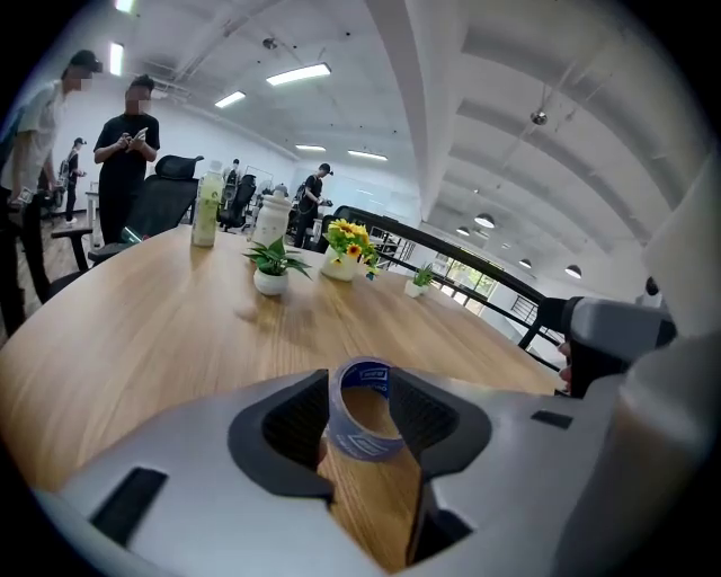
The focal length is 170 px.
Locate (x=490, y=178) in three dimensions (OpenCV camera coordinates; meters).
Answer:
(3.206, -2.757, 3.192)

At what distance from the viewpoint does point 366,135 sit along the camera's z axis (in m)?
3.53

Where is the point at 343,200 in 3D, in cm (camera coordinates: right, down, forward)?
(-60.5, -286.1, 507.2)

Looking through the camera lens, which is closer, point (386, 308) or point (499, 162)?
point (386, 308)

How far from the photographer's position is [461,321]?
1.766 ft

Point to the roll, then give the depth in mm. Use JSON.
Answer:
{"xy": [363, 408], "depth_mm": 158}

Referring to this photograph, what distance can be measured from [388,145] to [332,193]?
7.321 ft

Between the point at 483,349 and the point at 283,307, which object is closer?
the point at 283,307

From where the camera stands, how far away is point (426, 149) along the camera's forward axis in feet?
5.59

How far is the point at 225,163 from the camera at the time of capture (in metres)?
3.09

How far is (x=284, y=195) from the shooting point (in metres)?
0.35

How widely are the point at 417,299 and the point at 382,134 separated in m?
4.78

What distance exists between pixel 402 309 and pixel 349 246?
0.22 metres

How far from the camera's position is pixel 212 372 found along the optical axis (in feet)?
0.41

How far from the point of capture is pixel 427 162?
205.0 cm

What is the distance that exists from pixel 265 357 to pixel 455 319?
0.57 metres

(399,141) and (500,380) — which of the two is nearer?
(500,380)

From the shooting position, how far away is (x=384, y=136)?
3.40 meters
